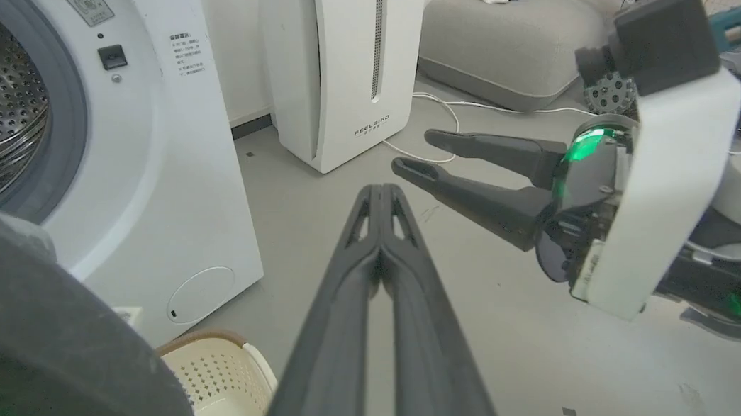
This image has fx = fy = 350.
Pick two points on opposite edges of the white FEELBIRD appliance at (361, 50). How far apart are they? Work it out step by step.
True size ≈ 39.4 cm
Edge pixels: (264, 50), (417, 50)
Size in the image = 417 − 264 = 153 px
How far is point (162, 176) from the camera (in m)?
0.431
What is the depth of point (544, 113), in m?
1.302
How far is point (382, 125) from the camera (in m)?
1.022
